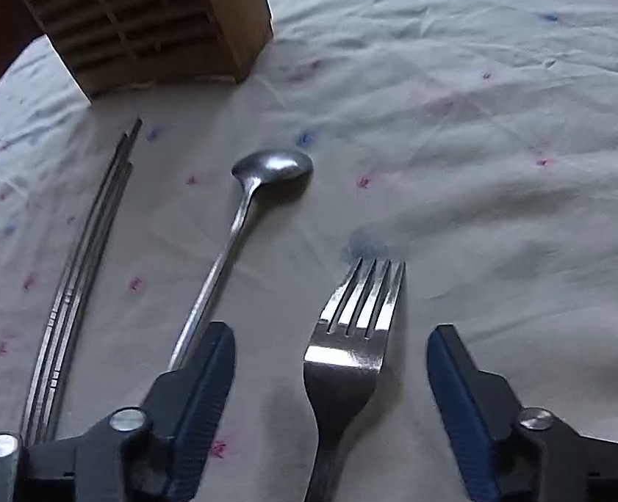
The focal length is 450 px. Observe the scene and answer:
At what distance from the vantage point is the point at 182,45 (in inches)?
8.82

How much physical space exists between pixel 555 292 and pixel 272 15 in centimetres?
25.2

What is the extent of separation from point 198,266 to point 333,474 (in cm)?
9.1

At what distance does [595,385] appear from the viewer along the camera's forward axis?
106 mm

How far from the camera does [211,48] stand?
22.3cm

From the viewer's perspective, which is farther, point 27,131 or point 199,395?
point 27,131

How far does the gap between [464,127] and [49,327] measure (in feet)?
0.633

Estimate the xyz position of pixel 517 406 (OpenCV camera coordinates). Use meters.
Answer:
(0.043, 0.033, 0.083)

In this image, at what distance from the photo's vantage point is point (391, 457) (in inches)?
4.46

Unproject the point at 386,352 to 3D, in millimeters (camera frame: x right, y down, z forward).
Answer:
(23, 30, 131)

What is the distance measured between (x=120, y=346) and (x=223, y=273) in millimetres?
49

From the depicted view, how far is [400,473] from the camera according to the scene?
0.361 ft

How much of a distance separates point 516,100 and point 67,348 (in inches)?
8.41

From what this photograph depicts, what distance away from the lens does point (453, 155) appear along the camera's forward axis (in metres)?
0.166

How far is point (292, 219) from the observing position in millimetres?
168

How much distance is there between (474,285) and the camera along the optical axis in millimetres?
135

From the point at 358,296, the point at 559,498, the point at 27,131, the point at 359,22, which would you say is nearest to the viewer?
the point at 559,498

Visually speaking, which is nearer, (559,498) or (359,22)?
(559,498)

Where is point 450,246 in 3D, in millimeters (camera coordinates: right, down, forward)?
(47, -1, 145)

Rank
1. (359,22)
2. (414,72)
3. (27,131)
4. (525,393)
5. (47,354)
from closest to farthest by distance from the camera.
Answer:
(525,393) < (47,354) < (414,72) < (359,22) < (27,131)

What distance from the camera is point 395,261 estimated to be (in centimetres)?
14.8

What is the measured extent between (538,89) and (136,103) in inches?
8.76

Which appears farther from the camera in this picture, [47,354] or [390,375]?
[47,354]
